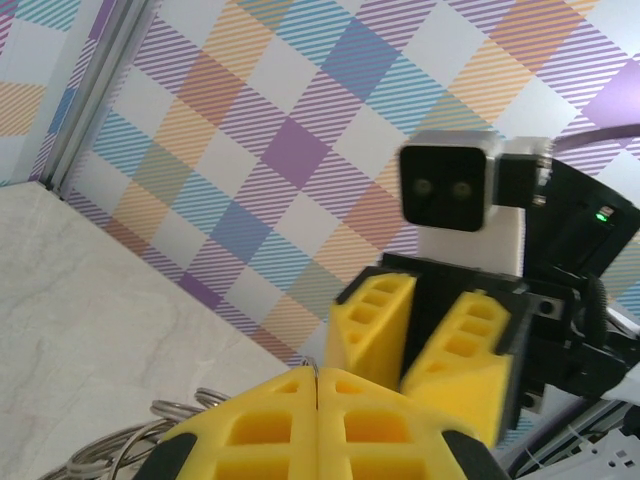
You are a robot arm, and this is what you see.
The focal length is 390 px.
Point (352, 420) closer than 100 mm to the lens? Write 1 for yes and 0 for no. 1
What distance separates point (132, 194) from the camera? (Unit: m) 0.728 m
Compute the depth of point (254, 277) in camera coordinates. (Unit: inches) 29.1 in
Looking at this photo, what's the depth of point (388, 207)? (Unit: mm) 663 mm
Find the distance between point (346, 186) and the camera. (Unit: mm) 664 mm
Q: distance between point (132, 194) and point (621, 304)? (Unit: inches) 34.6 in
